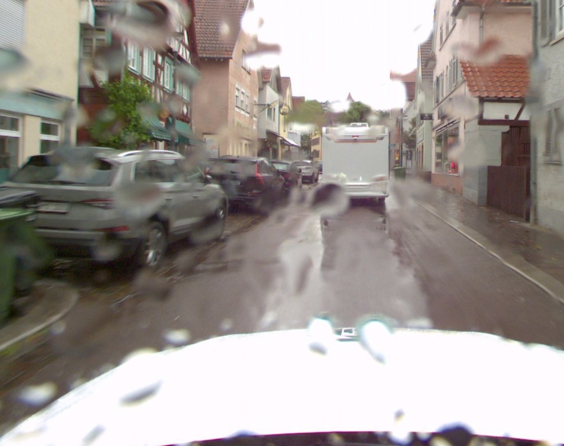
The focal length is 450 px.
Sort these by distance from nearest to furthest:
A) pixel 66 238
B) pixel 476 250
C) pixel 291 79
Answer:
pixel 66 238, pixel 476 250, pixel 291 79

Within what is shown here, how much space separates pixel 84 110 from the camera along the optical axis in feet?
48.9

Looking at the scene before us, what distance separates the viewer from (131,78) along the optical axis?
15.7 m

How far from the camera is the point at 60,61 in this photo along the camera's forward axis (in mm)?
13059

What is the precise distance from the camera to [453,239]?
8127 millimetres

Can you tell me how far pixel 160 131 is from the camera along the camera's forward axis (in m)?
16.7

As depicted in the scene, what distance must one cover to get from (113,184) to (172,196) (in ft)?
4.28

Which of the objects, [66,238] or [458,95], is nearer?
[66,238]

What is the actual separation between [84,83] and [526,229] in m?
13.5

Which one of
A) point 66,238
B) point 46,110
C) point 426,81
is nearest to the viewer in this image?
point 66,238

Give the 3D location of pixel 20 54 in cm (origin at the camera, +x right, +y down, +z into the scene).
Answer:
(-617, -404, 1137)

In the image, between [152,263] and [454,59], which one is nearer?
[152,263]

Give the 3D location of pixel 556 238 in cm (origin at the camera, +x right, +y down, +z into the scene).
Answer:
(499, 30, 771)

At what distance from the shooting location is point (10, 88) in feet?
36.2

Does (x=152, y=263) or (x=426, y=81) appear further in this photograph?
(x=426, y=81)

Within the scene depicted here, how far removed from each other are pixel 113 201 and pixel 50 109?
8.39 metres

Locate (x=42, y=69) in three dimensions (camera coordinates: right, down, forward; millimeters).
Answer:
(-6086, -3948, 12197)

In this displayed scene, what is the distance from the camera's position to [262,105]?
1320 inches

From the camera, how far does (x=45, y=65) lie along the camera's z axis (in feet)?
40.6

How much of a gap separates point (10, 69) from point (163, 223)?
7543 millimetres

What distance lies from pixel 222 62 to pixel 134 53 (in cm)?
1164

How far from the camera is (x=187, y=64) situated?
22266 millimetres

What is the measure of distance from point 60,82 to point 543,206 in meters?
12.8
